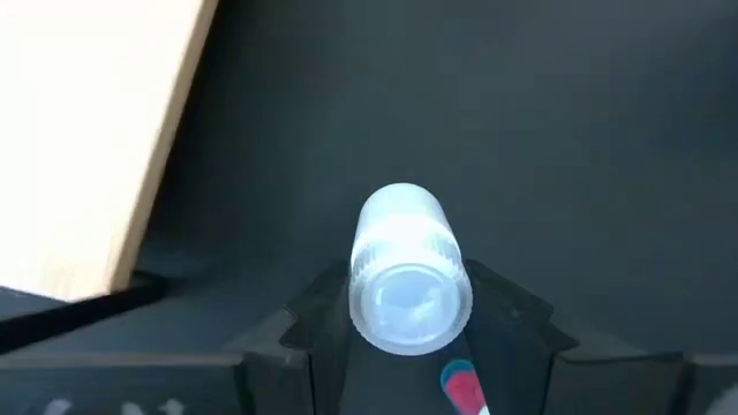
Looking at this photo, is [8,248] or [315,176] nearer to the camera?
[8,248]

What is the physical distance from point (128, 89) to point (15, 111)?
4.3cm

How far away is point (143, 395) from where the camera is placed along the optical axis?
0.036 metres

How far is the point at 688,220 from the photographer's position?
0.218m

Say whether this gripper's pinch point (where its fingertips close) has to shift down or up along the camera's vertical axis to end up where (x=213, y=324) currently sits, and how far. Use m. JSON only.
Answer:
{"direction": "down", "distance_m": 0.039}

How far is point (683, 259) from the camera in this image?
21.5 cm

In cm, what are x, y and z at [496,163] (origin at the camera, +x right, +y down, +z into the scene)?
(7.0, -2.7, 21.0)

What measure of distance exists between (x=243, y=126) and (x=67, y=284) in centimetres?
10.5

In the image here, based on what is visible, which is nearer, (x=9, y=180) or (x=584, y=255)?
(x=9, y=180)

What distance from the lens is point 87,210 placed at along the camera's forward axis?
147 mm

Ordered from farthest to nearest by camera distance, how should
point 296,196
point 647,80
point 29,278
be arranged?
point 647,80
point 296,196
point 29,278

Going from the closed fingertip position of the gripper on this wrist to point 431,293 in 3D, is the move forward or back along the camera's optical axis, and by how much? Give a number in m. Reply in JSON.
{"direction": "back", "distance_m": 0.021}

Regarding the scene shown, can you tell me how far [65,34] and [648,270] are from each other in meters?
0.311

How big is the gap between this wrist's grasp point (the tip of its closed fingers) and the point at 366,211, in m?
0.029

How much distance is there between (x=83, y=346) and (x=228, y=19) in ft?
0.608

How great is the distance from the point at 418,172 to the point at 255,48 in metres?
0.111

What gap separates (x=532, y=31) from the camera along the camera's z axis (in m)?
0.218

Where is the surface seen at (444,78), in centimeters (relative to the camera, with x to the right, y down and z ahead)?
(4.1, -7.5, 21.1)

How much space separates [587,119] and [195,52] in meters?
0.212

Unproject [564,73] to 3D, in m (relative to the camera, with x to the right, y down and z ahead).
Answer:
(0.113, -0.081, 0.218)

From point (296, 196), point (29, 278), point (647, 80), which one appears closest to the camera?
point (29, 278)

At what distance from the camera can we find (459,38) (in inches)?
8.41

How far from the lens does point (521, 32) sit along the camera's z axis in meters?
0.217

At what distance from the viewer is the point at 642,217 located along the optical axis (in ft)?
0.706

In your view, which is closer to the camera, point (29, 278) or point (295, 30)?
point (29, 278)

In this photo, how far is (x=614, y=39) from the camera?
0.729 feet

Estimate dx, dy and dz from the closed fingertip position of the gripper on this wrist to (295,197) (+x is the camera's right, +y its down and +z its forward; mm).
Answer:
(-51, -26, 89)
